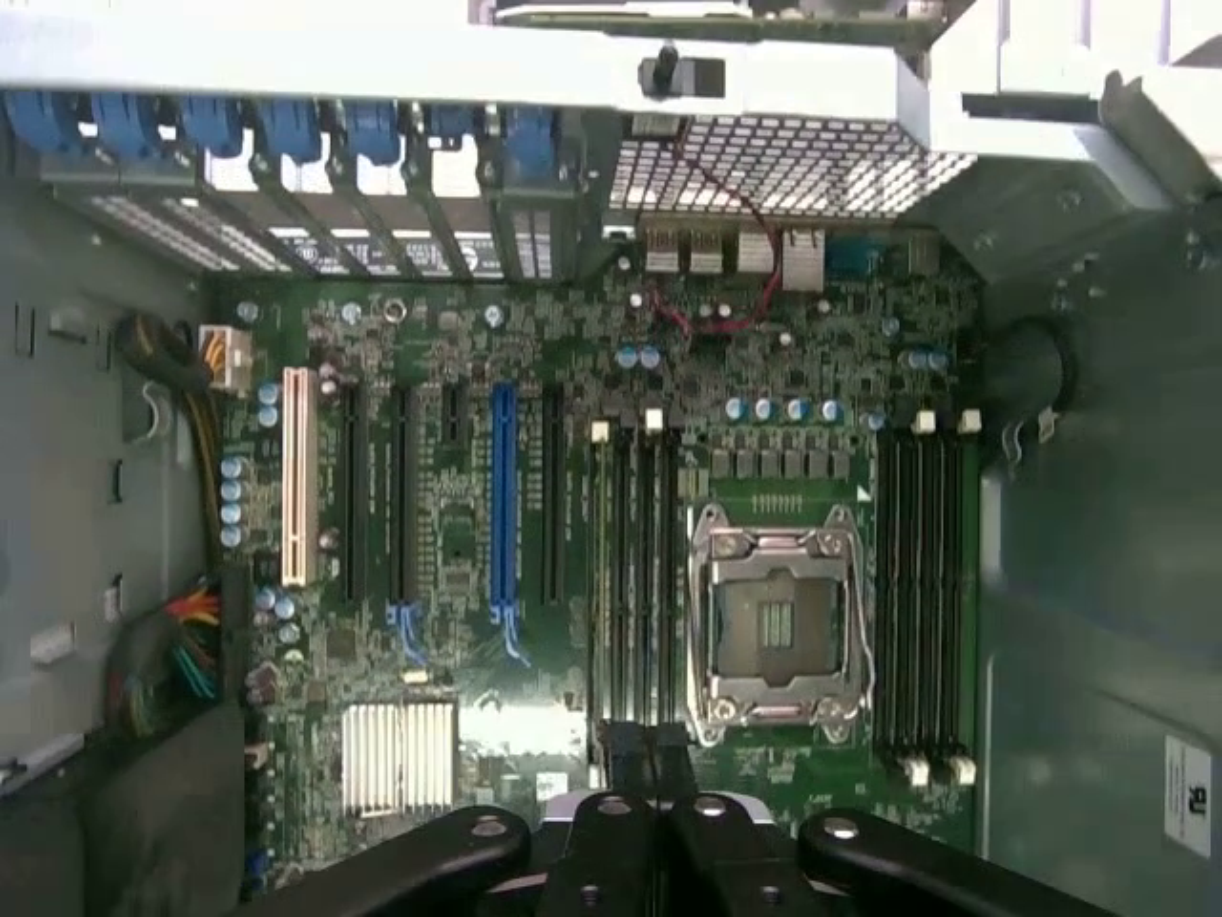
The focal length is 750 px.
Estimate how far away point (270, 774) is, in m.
0.310
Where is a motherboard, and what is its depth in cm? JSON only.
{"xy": [527, 514], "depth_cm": 31.7}
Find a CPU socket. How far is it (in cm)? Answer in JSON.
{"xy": [778, 648], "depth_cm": 32.2}
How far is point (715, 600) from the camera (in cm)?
31.8
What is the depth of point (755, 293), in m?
0.324
